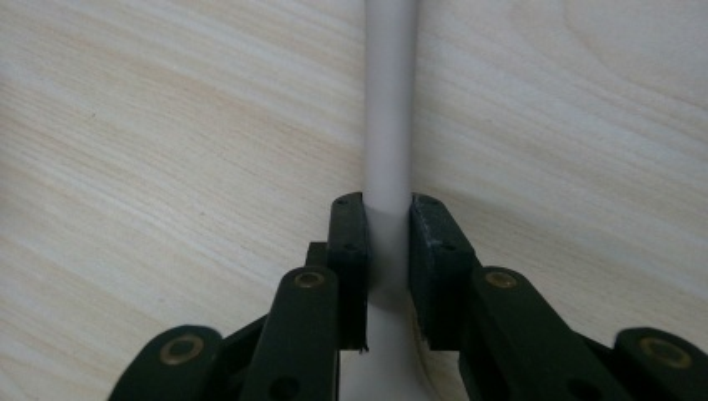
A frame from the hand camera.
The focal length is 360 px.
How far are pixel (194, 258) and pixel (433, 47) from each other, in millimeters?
Roughly 102 millimeters in a straight line.
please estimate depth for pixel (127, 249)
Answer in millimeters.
It's 126 millimeters away.
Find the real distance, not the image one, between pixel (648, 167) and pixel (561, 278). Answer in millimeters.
That's roughly 39 millimeters.
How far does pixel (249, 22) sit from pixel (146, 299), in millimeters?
Roughly 100 millimeters.
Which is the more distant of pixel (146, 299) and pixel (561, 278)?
Pixel (146, 299) is deeper.
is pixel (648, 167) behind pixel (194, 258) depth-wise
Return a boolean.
false
